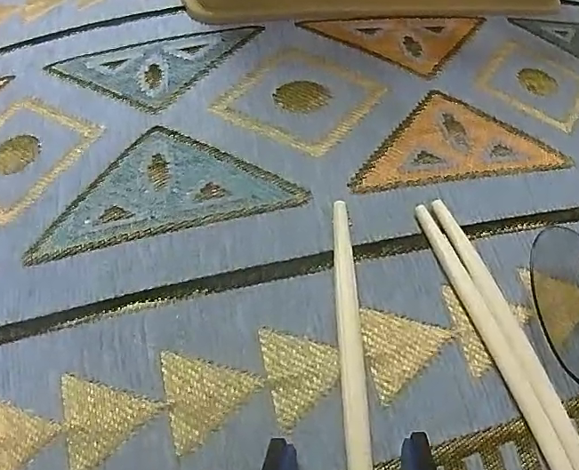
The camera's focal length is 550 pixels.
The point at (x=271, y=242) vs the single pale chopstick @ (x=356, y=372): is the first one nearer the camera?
Nope.
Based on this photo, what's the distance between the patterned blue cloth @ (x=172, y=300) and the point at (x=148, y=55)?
It comes to 10.7 cm.
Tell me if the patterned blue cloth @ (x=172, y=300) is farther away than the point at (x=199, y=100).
Nope.
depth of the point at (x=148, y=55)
20.4 cm from the camera.
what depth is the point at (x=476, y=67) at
Around 21.3 cm.
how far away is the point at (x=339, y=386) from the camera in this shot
That's 13.8 cm.
